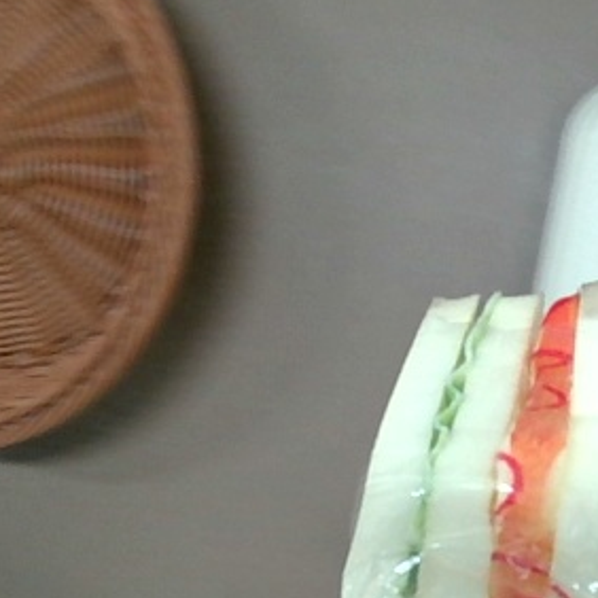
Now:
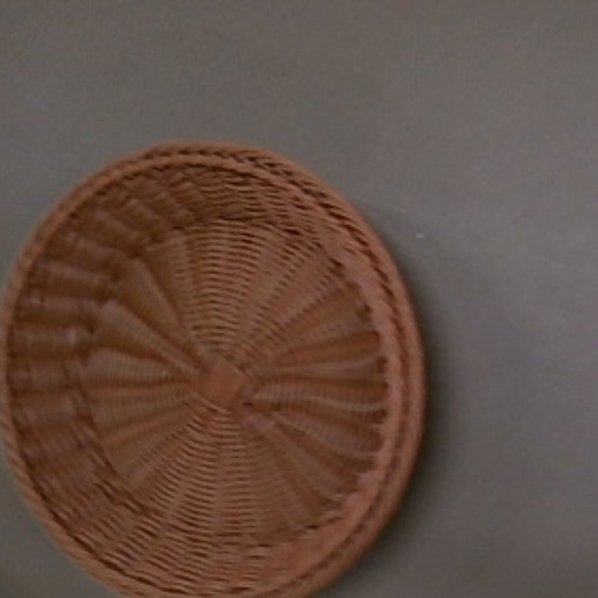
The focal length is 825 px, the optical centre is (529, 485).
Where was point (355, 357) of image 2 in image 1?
[113, 108]
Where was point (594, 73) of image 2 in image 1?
out of view
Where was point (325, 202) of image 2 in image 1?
out of view
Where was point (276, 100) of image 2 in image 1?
out of view
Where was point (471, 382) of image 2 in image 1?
[264, 128]
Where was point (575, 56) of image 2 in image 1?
out of view
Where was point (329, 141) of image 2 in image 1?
out of view
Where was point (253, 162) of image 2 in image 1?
out of view
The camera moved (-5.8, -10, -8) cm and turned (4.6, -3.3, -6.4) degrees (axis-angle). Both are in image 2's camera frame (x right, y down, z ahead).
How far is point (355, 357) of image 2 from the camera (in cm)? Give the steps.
In image 1: (113, 108)
Lens distortion: small
Corrected for the turn = (113, 108) rotated by (-4.6, 3.3, 6.4) degrees = (222, 155)
Disparity in y = 155 - 357 = -202 px
Pixels from centre = 155 - 485 = -330 px
Depth = (focal length * move down - pixels from centre * move ahead) / disparity = (825 * (-10) - (-330) * (-8)) / (-202) = (-8250 - 2640) / (-202) = -10890 / (-202) = 53.9 cm
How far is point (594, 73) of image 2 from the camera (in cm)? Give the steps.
In image 1: out of view, so can't triangulate
Depth by eye ≈ 50.7 cm
